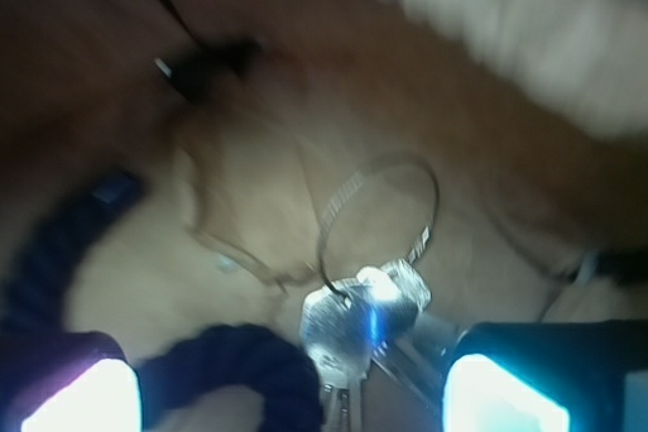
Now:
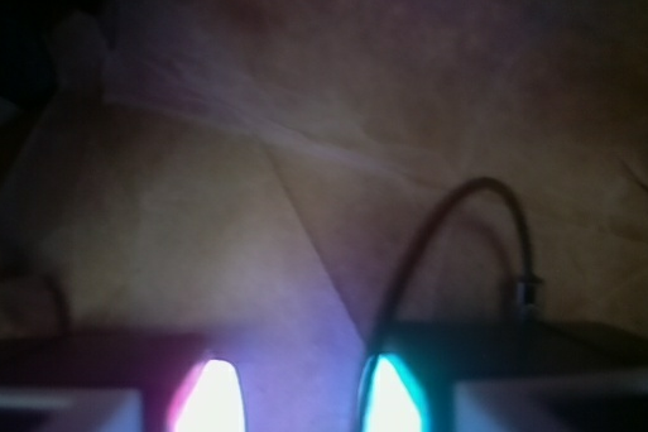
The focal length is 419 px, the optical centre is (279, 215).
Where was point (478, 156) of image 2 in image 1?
[391, 165]
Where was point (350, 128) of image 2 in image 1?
[336, 141]
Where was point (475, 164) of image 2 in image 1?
[389, 169]
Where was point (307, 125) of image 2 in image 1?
[317, 136]
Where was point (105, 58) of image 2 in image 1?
[234, 87]
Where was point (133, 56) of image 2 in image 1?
[247, 89]
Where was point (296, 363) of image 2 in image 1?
[289, 236]
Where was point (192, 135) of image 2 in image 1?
[264, 129]
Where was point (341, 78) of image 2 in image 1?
[336, 118]
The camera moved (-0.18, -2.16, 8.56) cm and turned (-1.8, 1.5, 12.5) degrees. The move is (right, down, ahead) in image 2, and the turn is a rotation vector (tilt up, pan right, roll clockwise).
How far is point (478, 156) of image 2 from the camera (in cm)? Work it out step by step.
Match in image 1: (391, 165)
Lens distortion: small
Corrected for the turn = (391, 165) rotated by (1.8, -1.5, -12.5) degrees = (365, 130)
Shift in x = 365 - 478 = -113 px
Pixels from centre = 365 - 279 = 86 px
Depth = (focal length * move right - pixels from centre * move ahead) / shift = (419 * (-0.18) - 86 * 8.56) / (-113) = (-75.42 - 736.16) / (-113) = -811.58 / (-113) = 7.2 cm
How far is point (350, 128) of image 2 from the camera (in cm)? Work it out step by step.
Match in image 1: (336, 141)
Lens distortion: small
Corrected for the turn = (336, 141) rotated by (1.8, -1.5, -12.5) degrees = (306, 118)
Shift in x = 306 - 350 = -44 px
Pixels from centre = 306 - 279 = 27 px
Depth = (focal length * move right - pixels from centre * move ahead) / shift = (419 * (-0.18) - 27 * 8.56) / (-44) = (-75.42 - 231.12) / (-44) = -306.54 / (-44) = 7.0 cm
